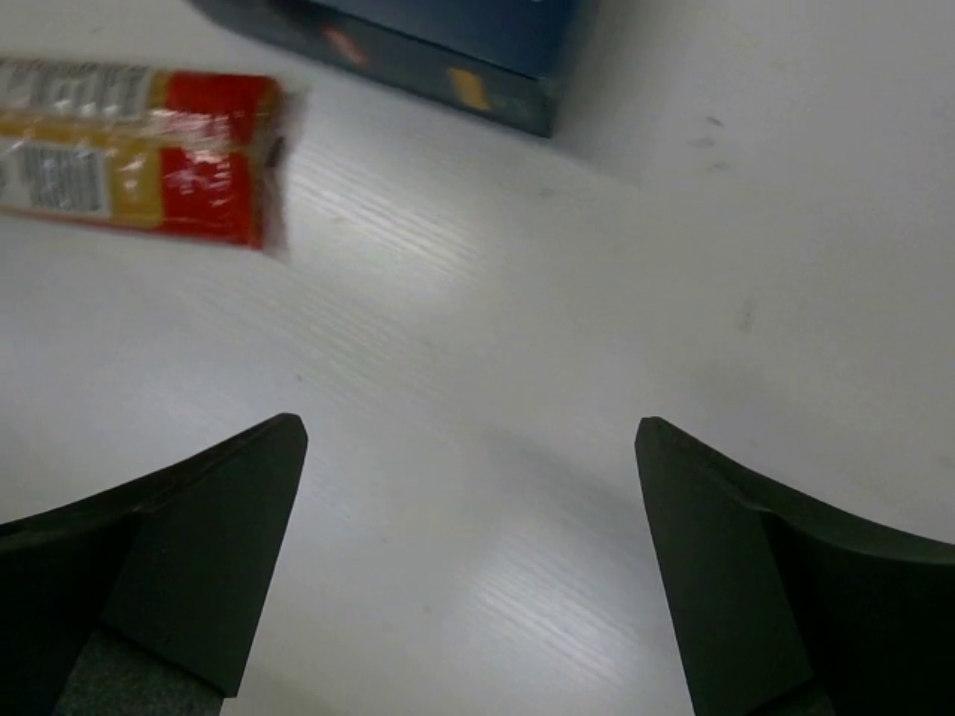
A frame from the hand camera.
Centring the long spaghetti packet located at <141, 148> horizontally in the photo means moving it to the right.
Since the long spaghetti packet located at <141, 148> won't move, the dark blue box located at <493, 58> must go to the left in the image to meet it.
